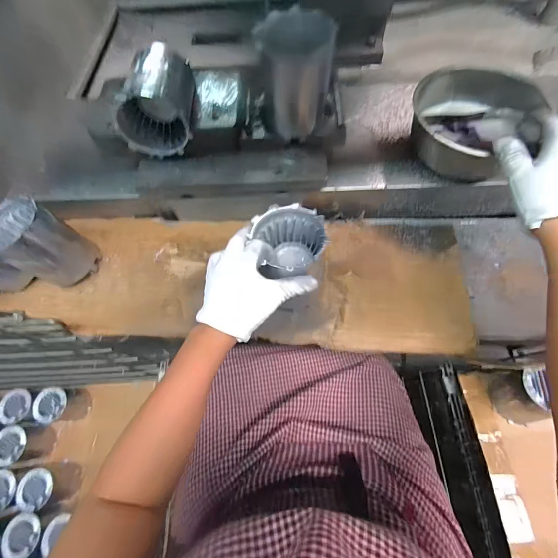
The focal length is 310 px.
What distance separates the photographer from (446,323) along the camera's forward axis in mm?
432

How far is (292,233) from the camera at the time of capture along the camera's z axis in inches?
16.77

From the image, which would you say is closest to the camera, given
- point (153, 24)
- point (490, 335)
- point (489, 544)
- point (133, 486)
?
point (133, 486)

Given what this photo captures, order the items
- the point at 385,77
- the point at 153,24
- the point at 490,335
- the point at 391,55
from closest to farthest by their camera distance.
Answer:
the point at 490,335, the point at 385,77, the point at 391,55, the point at 153,24

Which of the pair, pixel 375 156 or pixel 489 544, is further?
pixel 489 544

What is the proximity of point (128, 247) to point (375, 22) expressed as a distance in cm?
76.6

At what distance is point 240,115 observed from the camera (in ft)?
1.48

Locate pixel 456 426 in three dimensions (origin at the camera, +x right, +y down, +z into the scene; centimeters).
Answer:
(38.1, 31.5, 66.7)

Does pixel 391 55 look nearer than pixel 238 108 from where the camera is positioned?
No

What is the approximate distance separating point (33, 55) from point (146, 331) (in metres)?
0.61

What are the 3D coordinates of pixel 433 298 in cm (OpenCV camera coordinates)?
(22.4, 2.8, 45.2)

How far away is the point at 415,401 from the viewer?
2.853 ft

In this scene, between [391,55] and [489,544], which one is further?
[391,55]

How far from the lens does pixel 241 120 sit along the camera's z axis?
0.45 m

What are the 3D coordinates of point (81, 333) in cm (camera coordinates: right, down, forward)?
(-28.8, 7.9, 45.2)

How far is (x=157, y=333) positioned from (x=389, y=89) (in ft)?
1.92

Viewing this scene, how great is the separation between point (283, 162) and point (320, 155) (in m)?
0.06

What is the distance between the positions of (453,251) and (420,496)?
356 mm

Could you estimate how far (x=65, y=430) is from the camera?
884mm

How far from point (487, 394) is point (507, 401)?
0.04m

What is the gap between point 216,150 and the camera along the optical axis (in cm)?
45.9

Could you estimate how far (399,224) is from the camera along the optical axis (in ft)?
1.69

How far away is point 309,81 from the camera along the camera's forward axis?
39.8cm
